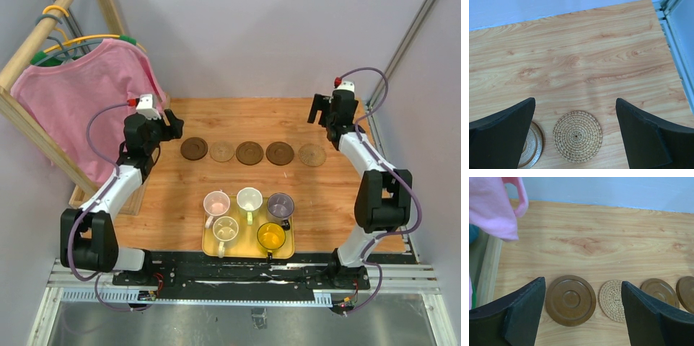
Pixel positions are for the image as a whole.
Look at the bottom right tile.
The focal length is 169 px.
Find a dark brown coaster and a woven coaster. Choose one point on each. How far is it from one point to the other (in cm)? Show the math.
Dark brown coaster: at (571, 300), depth ≈ 35.9 cm
Woven coaster: at (612, 300), depth ≈ 38.5 cm
Difference across the image ≈ 9.2 cm
Depth difference = 38.5 - 35.9 = 2.6 cm
Total distance = √(difference across the image² + depth difference²) = √(9.2² + 2.6²) = 9.6 cm
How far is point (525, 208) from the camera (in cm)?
18.0
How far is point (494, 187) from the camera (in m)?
0.141
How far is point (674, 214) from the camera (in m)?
0.615
